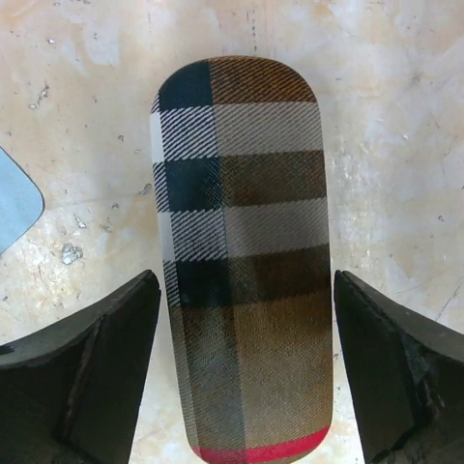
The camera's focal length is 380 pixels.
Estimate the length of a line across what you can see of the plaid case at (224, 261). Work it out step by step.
Real size ≈ 5.9 cm
Opposite edges: (163, 266), (329, 255)
Size in the image = √((329 − 163)² + (266 − 255)²) = 166 px
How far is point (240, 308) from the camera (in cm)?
12.9
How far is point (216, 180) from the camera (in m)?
0.122
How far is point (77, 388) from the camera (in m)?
0.079
